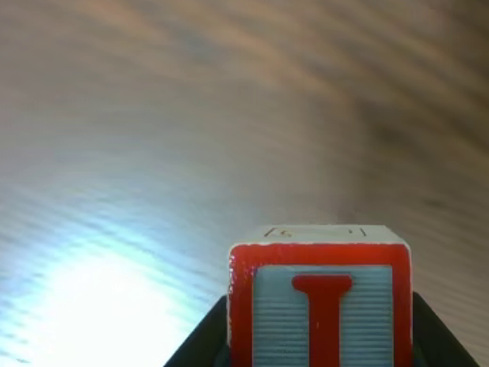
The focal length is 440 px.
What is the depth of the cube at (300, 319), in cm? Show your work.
True span ≈ 2.9 cm
Edge pixels: (228, 319), (410, 319)
Span in pixels = 410 - 228 = 182 px
Depth = focal length · true span / span in pixels = 440 · 2.9 / 182 = 7.0 cm
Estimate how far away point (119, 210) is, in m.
0.181
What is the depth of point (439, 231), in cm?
19.3
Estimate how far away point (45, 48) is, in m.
0.179
